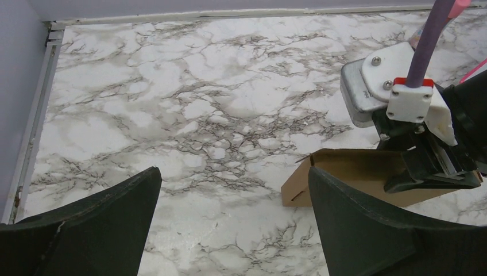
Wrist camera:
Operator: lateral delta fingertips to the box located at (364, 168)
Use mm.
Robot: right by 133 millimeters
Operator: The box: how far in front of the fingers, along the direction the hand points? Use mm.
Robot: 64 millimeters
